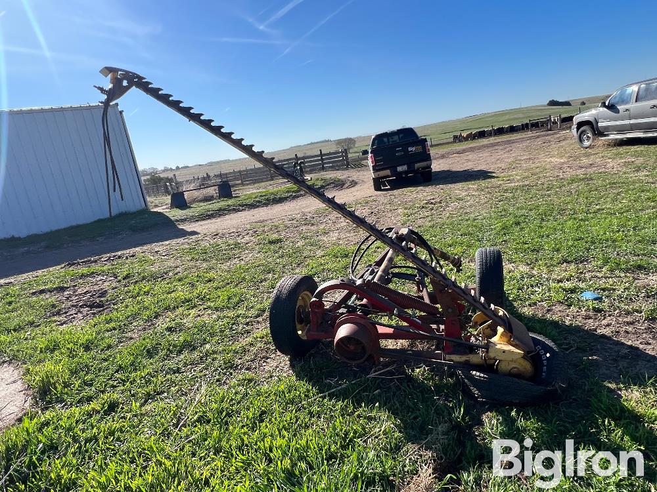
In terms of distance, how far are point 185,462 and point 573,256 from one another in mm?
4628

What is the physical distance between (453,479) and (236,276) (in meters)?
4.30

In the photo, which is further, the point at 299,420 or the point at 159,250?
the point at 159,250

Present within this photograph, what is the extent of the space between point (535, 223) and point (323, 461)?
5.55 meters

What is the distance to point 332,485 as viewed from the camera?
1.98 meters

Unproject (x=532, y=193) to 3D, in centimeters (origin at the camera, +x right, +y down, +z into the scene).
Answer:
(462, -118, 849)

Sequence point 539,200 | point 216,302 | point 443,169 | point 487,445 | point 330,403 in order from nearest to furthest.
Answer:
point 487,445
point 330,403
point 216,302
point 539,200
point 443,169

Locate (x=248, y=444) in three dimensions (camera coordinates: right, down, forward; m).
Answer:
(-0.50, 1.24, 2.35)

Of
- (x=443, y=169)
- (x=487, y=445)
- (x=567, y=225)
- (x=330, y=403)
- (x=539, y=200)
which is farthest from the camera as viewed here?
(x=443, y=169)

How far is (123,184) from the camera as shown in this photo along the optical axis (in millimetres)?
15211

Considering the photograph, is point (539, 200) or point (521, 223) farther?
point (539, 200)

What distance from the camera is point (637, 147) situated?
11.8 meters

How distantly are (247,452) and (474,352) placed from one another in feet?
5.36

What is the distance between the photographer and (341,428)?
2395 mm

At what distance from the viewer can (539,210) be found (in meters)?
6.89

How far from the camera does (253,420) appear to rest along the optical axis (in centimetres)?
256

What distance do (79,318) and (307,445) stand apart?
415 cm

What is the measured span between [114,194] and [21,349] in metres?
12.6

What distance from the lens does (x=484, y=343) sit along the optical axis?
2.56m

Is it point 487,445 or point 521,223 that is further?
point 521,223

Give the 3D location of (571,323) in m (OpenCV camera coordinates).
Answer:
(2.12, 0.67, 3.28)

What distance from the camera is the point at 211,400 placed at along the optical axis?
2822mm

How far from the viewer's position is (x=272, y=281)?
5.34m
